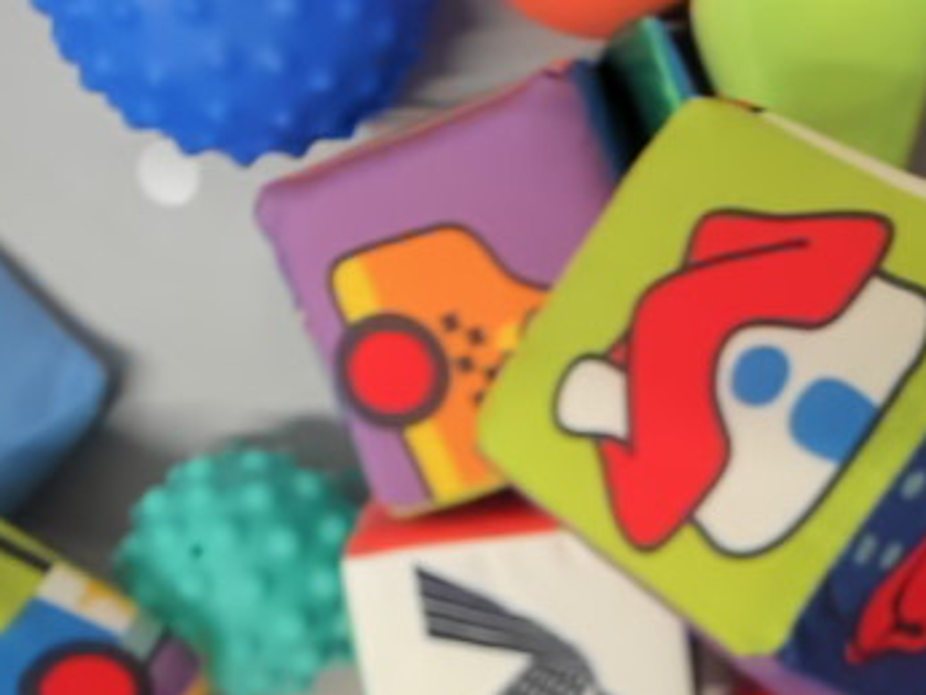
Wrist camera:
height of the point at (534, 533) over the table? 7.6cm.
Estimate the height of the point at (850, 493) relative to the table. 17.2cm.
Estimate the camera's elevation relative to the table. 37.4cm.
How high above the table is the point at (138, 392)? 0.0cm.
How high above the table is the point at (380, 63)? 5.6cm.
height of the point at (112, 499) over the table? 0.0cm.
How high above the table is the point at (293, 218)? 8.0cm.
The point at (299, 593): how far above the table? 5.4cm.
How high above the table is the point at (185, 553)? 5.7cm.
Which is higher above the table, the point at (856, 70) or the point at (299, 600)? The point at (856, 70).
